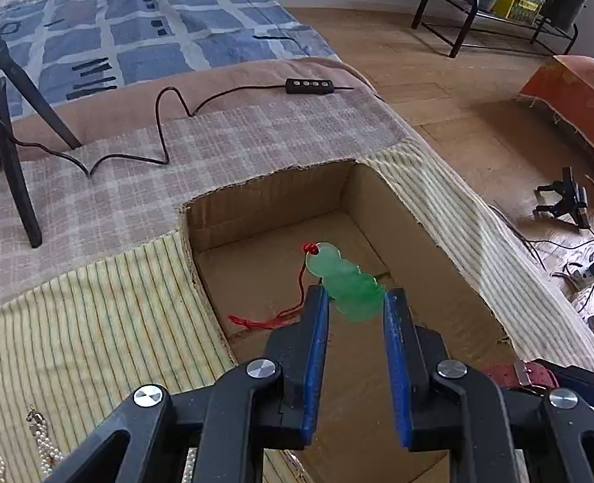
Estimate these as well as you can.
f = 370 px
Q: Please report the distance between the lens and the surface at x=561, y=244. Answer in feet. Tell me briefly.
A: Somewhere near 2.8 feet.
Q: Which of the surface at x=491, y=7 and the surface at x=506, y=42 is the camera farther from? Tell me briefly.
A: The surface at x=506, y=42 is further.
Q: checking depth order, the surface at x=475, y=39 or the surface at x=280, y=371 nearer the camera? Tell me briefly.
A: The surface at x=280, y=371 is closer to the camera.
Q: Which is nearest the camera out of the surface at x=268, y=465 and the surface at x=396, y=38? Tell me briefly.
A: Looks like the surface at x=268, y=465.
